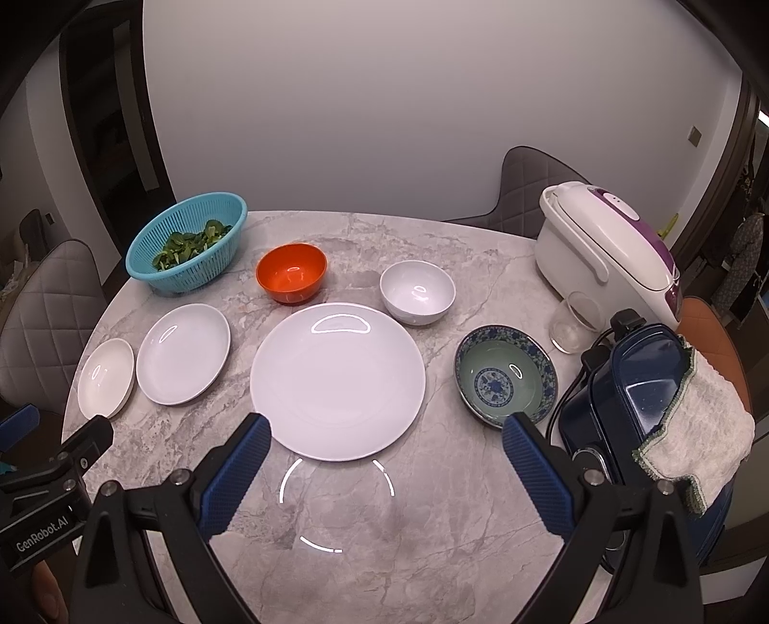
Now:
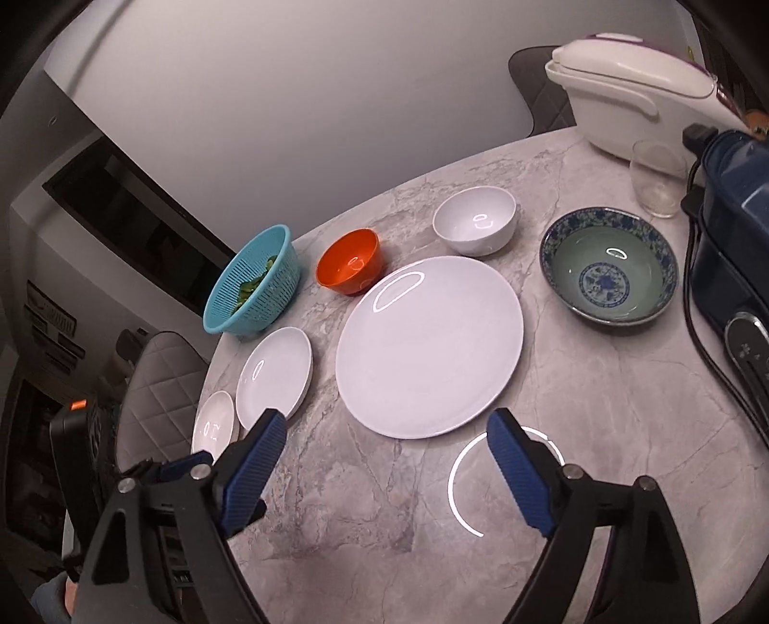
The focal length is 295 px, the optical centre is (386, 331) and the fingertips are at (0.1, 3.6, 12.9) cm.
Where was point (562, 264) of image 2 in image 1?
[469, 361]
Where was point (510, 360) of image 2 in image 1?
[405, 422]
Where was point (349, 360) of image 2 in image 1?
[270, 366]
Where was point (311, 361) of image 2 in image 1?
[228, 351]
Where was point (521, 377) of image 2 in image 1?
[406, 435]
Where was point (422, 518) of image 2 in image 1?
[304, 523]
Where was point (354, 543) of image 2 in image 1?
[238, 532]
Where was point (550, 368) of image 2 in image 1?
[430, 435]
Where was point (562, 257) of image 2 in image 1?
[471, 355]
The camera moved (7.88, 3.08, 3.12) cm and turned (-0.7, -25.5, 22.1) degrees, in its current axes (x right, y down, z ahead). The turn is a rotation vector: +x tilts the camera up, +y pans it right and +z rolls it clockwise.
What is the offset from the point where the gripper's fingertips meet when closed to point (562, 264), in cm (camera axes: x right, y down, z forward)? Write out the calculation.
In image 1: (469, 361)
Lens distortion: too large to triangulate
Estimated depth ≈ 25.6 cm
Right of the camera ≈ 17.9 cm
Down from the camera ≈ -6.8 cm
From the fingertips = (right, down, depth) - fingertips = (17.9, -6.8, 25.6) - (0.1, 3.6, 12.9) = (17.8, -10.4, 12.7) cm
Would the fingertips close on that exact spot? no
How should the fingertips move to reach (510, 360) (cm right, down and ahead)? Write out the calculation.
In image 1: (405, 422)
Lens distortion: too large to triangulate
Estimated depth ≈ 25.9 cm
Right of the camera ≈ 11.7 cm
Down from the camera ≈ 2.7 cm
From the fingertips = (right, down, depth) - fingertips = (11.7, 2.7, 25.9) - (0.1, 3.6, 12.9) = (11.6, -0.9, 13.0) cm
Would the fingertips close on that exact spot? no
